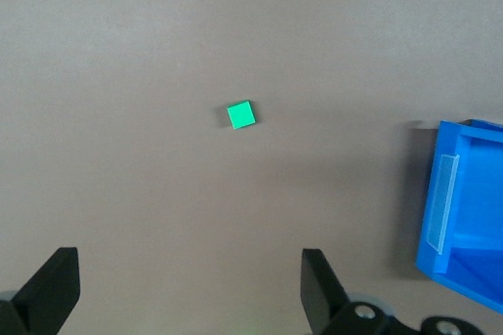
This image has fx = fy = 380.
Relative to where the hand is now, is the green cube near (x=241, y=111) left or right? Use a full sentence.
With respect to the fingers, the green cube near (x=241, y=111) is located on the right.
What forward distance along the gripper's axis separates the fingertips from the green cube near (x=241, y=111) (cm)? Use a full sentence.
Ignoring sideways offset, the green cube near (x=241, y=111) is ahead of the fingertips along the gripper's pointing direction by 44.2 cm.
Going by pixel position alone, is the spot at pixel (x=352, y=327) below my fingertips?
Yes.
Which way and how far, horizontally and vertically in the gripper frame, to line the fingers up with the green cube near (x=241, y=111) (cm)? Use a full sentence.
To center the green cube near (x=241, y=111) on the tool axis, the gripper moves 5.2 cm right and 5.3 cm up.
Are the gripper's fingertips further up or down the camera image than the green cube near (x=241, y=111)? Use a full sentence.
In the camera image, the gripper's fingertips appear further down.
